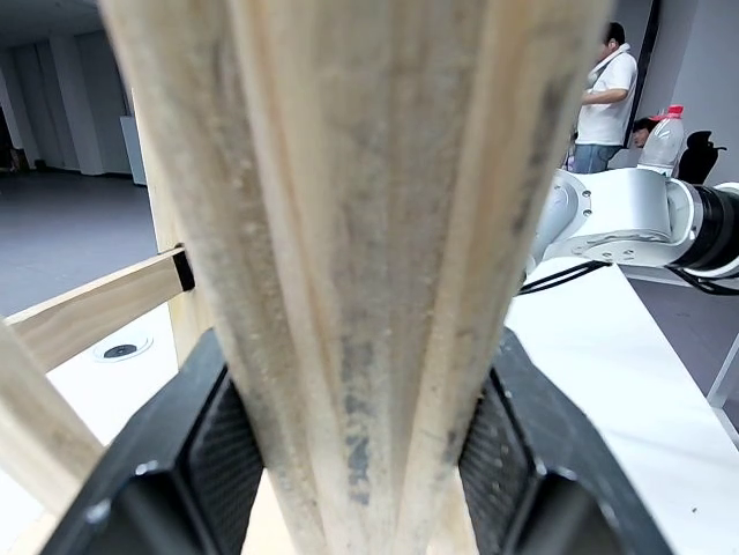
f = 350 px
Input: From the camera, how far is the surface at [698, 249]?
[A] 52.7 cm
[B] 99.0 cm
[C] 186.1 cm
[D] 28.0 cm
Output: [D] 28.0 cm
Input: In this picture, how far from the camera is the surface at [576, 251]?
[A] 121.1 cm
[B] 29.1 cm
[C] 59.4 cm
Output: [B] 29.1 cm
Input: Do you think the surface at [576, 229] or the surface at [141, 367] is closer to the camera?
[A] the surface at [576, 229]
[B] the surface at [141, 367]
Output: [A] the surface at [576, 229]
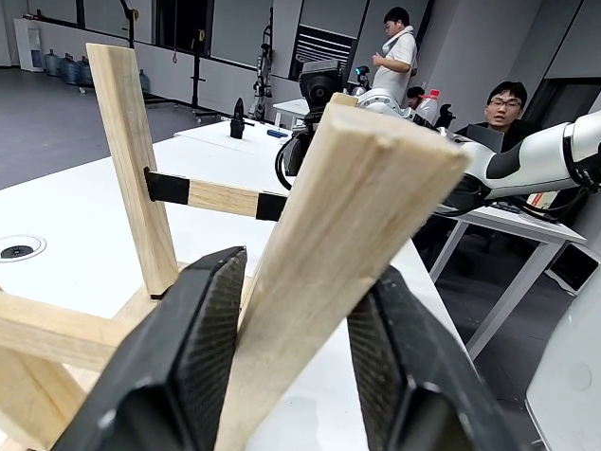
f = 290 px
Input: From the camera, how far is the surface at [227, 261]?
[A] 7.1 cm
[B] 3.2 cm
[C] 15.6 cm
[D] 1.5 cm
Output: [A] 7.1 cm
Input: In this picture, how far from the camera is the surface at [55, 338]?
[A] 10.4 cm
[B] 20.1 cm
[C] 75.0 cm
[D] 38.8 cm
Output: [A] 10.4 cm
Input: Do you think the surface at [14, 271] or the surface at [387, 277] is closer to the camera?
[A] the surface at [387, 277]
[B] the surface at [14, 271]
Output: [A] the surface at [387, 277]
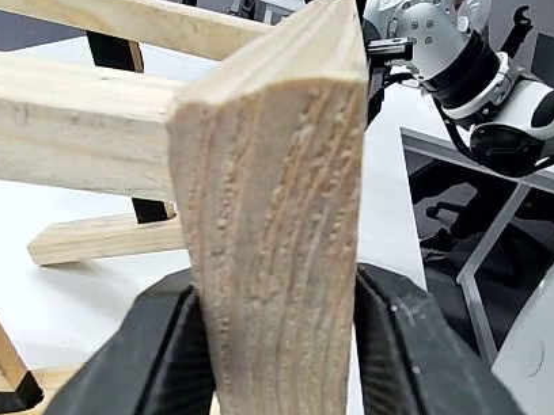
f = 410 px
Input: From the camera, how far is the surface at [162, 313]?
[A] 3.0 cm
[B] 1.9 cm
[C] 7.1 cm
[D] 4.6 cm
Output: [C] 7.1 cm
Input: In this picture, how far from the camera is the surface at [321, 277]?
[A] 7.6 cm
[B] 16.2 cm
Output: [A] 7.6 cm
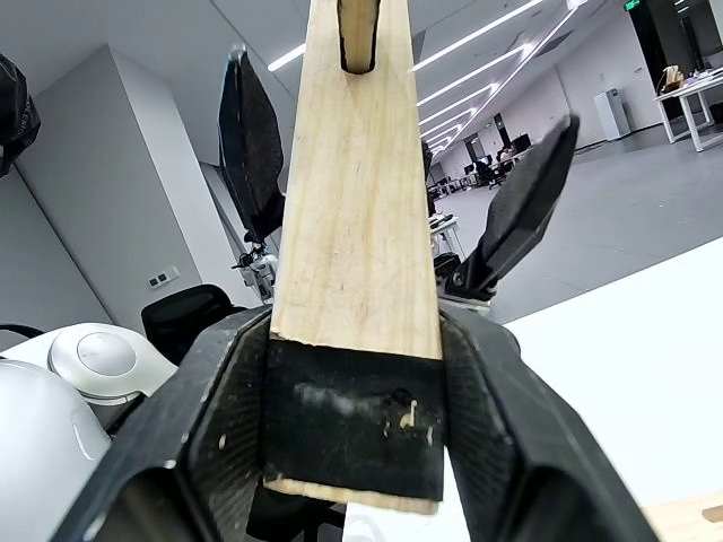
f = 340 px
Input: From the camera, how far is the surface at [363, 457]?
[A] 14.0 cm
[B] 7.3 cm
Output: [B] 7.3 cm
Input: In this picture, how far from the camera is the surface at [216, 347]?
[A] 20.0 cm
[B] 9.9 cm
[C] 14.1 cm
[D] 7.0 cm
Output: [D] 7.0 cm
